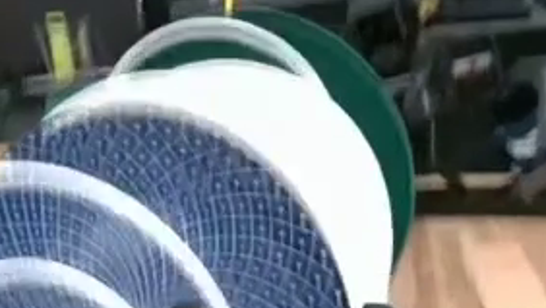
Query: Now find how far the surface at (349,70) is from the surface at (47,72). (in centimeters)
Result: approx. 238.8cm
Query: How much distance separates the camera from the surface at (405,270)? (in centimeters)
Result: approx. 63.1cm
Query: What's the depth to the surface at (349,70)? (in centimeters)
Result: approx. 43.2cm
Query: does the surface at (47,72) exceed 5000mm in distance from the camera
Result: no
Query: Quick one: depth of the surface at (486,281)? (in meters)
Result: approx. 0.596m
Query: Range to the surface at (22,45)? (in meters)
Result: approx. 2.663m
